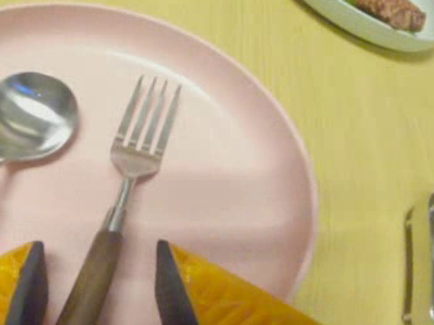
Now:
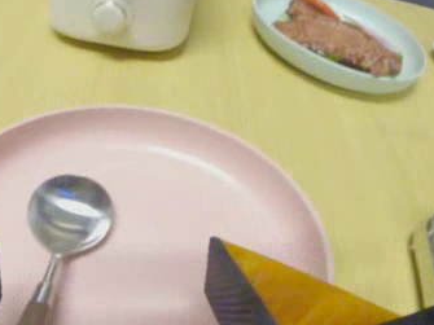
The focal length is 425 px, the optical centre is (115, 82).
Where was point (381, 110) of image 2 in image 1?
[395, 68]
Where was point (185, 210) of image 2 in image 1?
[160, 129]
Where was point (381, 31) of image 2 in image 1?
out of view
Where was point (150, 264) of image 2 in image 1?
[110, 188]
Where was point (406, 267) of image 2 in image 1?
[399, 244]
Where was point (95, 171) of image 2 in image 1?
[67, 73]
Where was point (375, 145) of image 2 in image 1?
[382, 99]
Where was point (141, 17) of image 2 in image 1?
out of view
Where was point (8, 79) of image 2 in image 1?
out of view
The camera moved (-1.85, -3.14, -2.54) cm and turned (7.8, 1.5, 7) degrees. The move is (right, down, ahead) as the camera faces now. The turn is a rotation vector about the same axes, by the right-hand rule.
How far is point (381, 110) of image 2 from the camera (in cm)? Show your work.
Same point in image 1: (395, 68)
Lens distortion: too large to triangulate
Estimated depth ~ 33.8 cm
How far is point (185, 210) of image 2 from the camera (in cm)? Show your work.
Same point in image 1: (160, 129)
Lens distortion: too large to triangulate
Estimated depth ~ 23.4 cm
